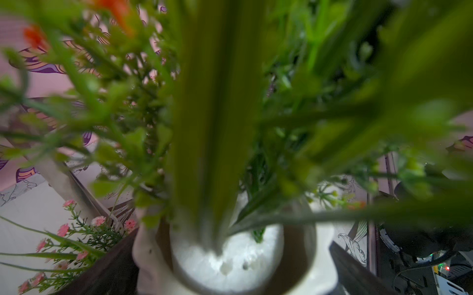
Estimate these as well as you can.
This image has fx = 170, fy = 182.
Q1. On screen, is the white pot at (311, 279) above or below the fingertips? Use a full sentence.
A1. In the image, the white pot at (311, 279) is below the fingertips.

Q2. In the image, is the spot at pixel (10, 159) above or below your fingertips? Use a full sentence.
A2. In the image, the spot at pixel (10, 159) is above the fingertips.

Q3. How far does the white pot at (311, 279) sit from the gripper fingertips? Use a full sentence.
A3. Right now, the white pot at (311, 279) is 4.5 cm from the gripper tips.

